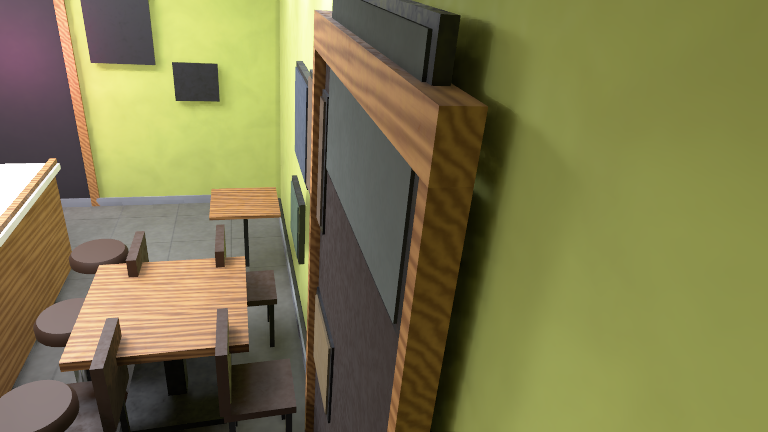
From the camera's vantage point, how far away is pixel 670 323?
1.938ft

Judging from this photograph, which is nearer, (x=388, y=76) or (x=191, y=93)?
(x=388, y=76)

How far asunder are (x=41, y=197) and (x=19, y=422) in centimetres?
226.7

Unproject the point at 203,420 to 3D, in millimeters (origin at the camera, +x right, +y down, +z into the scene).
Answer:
(-1171, 1327, 3304)

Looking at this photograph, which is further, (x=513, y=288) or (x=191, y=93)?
(x=191, y=93)

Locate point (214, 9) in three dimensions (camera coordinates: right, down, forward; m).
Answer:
(-1.774, -2.161, 5.330)

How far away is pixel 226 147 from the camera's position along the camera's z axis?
6020 millimetres

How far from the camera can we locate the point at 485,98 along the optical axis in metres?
1.009

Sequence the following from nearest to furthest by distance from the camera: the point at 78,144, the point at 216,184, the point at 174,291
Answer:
the point at 174,291 → the point at 78,144 → the point at 216,184

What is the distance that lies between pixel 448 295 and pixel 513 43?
19.64 inches

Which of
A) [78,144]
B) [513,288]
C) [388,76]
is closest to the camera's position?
[513,288]

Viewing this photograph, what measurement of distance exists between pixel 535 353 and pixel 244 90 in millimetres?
5497

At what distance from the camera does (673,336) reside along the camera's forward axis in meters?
0.587

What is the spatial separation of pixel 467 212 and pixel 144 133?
5.611 m

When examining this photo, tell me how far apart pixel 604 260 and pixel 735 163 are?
226 millimetres

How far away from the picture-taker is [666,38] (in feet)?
1.901

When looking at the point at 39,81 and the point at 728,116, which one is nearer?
the point at 728,116

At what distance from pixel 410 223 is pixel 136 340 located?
234.8cm

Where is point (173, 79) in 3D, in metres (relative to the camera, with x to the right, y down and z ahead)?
(-2.288, -1.483, 5.535)

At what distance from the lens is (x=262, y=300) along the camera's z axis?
12.437 ft

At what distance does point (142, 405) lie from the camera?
3.368 m

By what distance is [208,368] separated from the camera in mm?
3712

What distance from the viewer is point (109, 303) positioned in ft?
10.248
